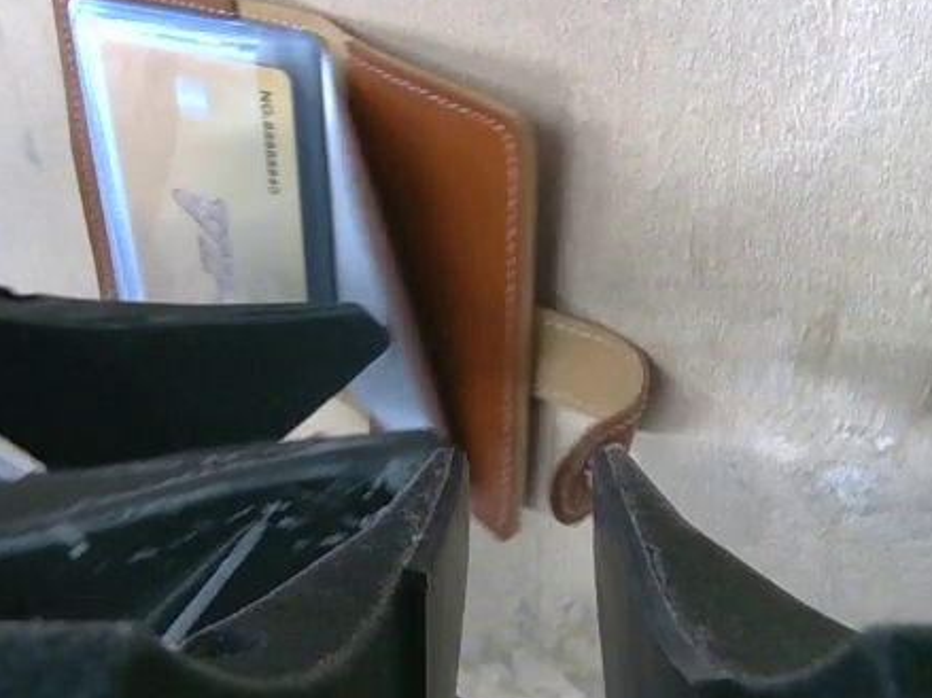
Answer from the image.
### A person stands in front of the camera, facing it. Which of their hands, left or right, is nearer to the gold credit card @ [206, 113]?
right

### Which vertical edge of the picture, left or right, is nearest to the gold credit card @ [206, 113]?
left

